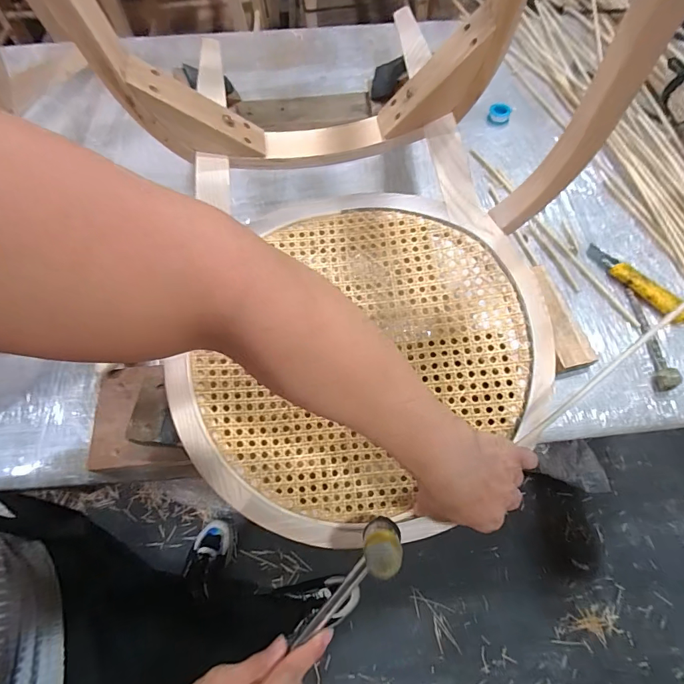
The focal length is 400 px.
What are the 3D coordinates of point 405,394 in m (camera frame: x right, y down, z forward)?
(0.046, 0.038, 0.283)

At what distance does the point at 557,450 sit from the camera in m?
1.055

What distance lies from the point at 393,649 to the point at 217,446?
924 mm

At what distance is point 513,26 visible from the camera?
18.35 inches

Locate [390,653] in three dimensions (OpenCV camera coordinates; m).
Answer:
(0.128, 0.811, 1.009)

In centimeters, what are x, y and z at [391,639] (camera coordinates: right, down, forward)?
(13.1, 78.4, 102.2)

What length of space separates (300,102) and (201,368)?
0.617m

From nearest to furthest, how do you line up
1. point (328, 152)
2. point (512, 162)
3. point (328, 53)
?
1. point (328, 152)
2. point (512, 162)
3. point (328, 53)

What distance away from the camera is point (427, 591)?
106.6 cm

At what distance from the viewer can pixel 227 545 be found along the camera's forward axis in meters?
1.101

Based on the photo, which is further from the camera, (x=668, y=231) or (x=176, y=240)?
(x=668, y=231)

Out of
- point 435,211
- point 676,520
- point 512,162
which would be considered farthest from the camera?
point 676,520

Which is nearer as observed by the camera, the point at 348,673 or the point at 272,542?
the point at 348,673

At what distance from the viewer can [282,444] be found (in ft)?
1.546

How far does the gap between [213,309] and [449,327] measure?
340 millimetres

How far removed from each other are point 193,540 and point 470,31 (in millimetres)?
1282

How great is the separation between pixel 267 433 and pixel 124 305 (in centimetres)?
31.1

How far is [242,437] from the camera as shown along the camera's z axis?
1.521 feet

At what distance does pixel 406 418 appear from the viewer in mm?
289

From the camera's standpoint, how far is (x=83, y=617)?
458 mm

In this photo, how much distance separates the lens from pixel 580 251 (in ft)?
2.078

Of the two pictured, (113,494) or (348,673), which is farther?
(113,494)

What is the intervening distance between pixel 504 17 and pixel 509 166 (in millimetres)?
296
